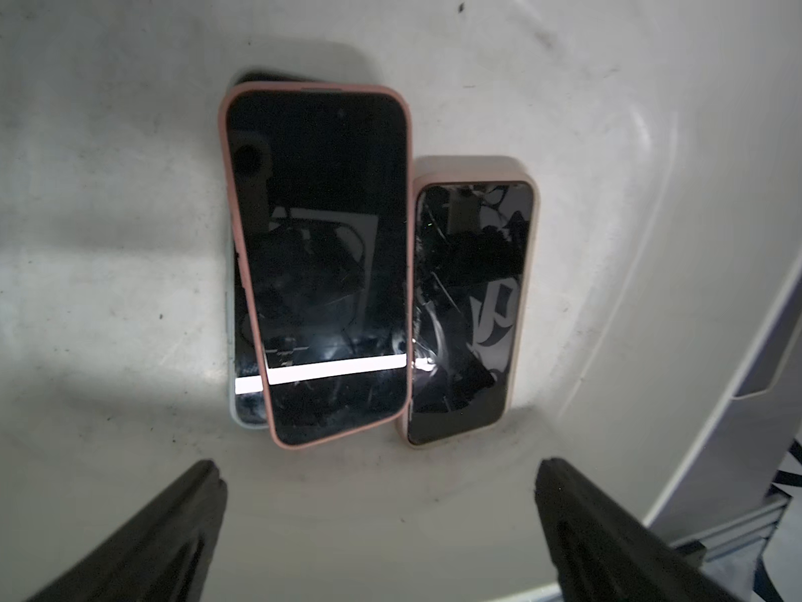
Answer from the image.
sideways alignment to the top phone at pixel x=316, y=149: left 2.0 cm
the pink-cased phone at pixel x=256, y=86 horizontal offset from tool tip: left 3.8 cm
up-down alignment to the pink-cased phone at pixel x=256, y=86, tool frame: up 9.5 cm
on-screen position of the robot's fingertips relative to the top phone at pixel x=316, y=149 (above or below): below
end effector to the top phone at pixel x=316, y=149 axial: 7.2 cm
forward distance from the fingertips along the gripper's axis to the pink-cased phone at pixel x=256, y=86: 6.8 cm
